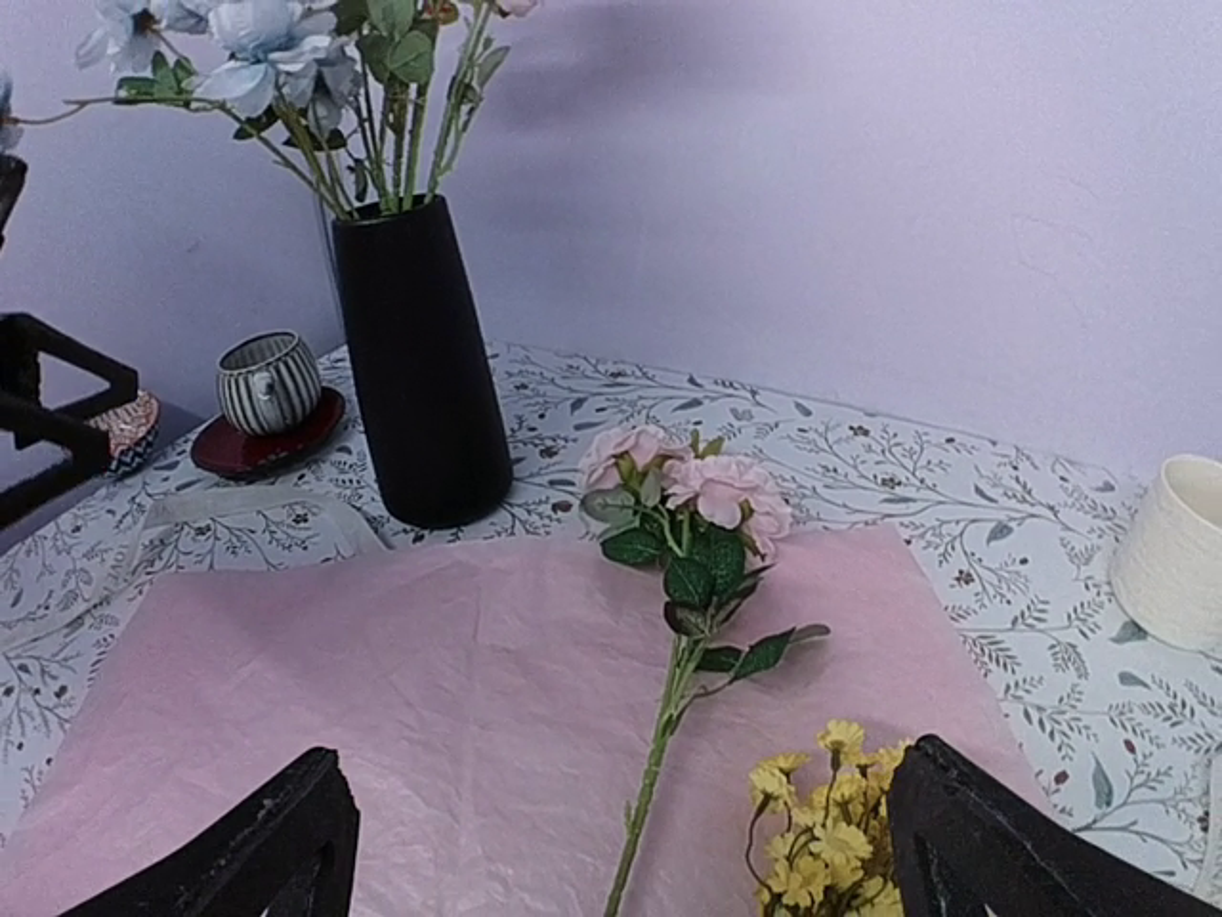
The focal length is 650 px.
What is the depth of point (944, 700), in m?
0.28
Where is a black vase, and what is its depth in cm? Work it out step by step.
Location: (426, 392)
Edge pixels: (355, 379), (483, 349)
Span in pixels = sqrt((483 - 355)**2 + (379 - 349)**2) = 131 px
Physical span ~ 8.5 cm
Depth = focal length * physical span / span in pixels = 650 * 8.5 / 131 = 42.2 cm
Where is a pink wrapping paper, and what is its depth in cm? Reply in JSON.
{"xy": [482, 679], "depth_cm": 32.0}
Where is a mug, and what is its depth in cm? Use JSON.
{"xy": [270, 383], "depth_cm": 49.7}
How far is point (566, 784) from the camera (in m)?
0.27
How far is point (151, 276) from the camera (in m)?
0.56
